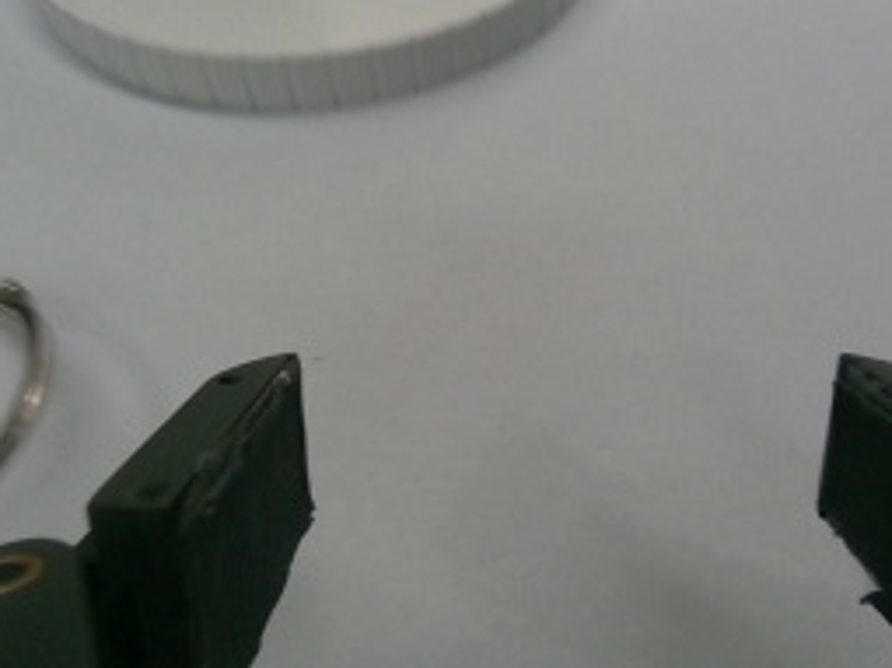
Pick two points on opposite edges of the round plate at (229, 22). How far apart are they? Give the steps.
True size ≈ 13.0 cm
Edge pixels: (50, 24), (550, 24)
Size in the image = 550 - 50 = 500 px
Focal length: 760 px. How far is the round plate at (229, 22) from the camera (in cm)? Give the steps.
Depth = focal length × true size / size in the image = 760 × 13.0 / 500 = 19.8 cm
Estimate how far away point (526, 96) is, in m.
0.192
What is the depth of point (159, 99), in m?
0.190
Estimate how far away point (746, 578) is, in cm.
12.3
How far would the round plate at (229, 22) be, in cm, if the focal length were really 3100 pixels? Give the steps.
Depth = focal length × true size / size in the image = 3100 × 13.0 / 500 = 80.6 cm
